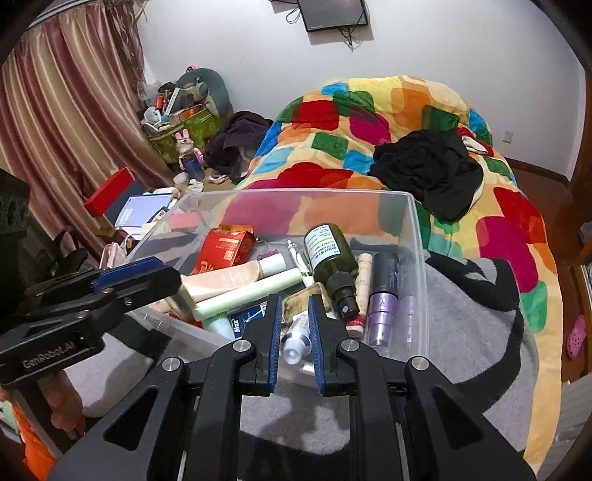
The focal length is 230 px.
In terms of distance to the camera, between pixel [101, 211] and pixel [240, 55] the larger belongs to pixel [240, 55].
In terms of distance to the camera, between pixel [258, 275] and pixel [196, 115] the larger belongs to pixel [196, 115].
In terms of distance to the camera, between pixel [224, 145] and pixel [298, 229] the larger belongs to pixel [224, 145].
In this image, the depth of pixel [184, 293] is roughly 0.172 m.
